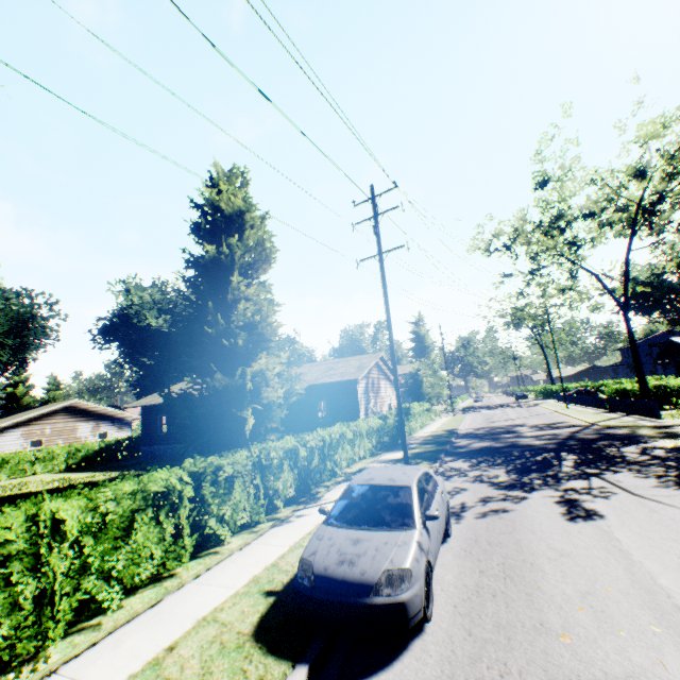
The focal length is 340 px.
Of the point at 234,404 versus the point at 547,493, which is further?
the point at 234,404

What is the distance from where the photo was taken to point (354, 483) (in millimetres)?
6758

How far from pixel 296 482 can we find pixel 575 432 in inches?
696

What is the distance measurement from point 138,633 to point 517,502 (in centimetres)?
898

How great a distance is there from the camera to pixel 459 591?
5473mm

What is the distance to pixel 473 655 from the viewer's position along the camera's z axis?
4.13m

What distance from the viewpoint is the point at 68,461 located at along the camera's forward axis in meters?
27.5

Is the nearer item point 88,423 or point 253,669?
point 253,669

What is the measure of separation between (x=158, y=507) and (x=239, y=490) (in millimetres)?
2292

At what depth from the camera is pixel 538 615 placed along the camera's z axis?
15.4 feet

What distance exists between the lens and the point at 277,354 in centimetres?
2422

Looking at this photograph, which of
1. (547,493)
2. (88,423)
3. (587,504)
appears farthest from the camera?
(88,423)

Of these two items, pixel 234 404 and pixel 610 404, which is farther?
pixel 610 404

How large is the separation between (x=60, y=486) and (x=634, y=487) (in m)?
26.6

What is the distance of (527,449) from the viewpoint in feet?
54.3

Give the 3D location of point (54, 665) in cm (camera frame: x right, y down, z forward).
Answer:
(-378, 432, 451)

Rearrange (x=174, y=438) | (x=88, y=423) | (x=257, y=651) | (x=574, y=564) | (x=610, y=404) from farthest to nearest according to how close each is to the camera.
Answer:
(x=88, y=423), (x=610, y=404), (x=174, y=438), (x=574, y=564), (x=257, y=651)

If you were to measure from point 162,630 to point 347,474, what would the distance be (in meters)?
10.6

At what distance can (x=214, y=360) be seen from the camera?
2069 cm

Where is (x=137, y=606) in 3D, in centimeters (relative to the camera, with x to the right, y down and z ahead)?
(-356, 468, 597)

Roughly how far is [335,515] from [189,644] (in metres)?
2.63

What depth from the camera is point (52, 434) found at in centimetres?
2981

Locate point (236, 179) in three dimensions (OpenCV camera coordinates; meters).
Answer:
(-7.41, -11.51, 24.31)
